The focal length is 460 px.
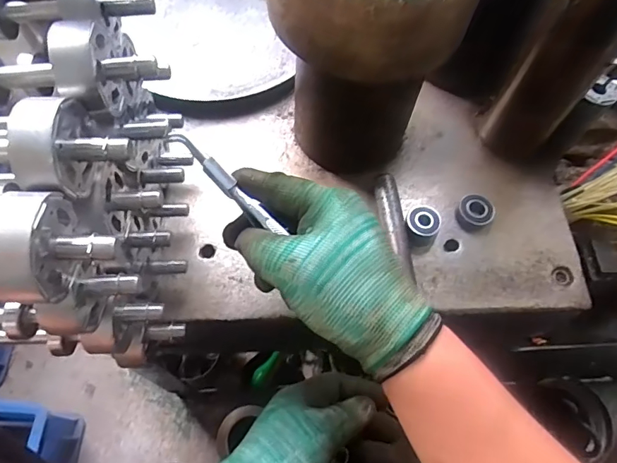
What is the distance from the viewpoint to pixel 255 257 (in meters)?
0.284

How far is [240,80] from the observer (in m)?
0.485

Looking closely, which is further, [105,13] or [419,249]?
[419,249]

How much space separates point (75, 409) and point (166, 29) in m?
0.615

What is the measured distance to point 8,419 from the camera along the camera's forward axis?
0.613 meters

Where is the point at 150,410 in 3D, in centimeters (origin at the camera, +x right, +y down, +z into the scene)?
(-26.0, 29.5, 76.6)

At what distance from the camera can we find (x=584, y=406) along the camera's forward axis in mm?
666

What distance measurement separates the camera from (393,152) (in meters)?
0.467

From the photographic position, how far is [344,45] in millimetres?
292

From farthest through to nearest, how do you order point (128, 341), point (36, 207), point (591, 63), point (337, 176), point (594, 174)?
point (594, 174), point (337, 176), point (591, 63), point (128, 341), point (36, 207)

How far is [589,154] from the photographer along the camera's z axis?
619mm

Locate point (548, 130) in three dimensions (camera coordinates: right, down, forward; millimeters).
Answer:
(231, -98, 447)

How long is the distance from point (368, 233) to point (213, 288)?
0.596 ft

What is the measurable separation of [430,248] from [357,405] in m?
0.158

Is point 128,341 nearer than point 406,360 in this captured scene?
No

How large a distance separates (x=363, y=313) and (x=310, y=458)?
116 millimetres

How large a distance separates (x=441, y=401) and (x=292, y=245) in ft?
0.394

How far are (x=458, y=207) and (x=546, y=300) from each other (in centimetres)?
11.4

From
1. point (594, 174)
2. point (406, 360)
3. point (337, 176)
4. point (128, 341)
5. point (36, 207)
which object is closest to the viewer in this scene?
point (36, 207)

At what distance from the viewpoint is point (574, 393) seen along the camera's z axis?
68.0 cm

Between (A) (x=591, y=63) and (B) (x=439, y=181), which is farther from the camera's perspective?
(B) (x=439, y=181)

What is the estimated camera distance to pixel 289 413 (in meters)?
0.331

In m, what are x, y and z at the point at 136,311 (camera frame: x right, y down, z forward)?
(-0.115, 0.053, 0.310)
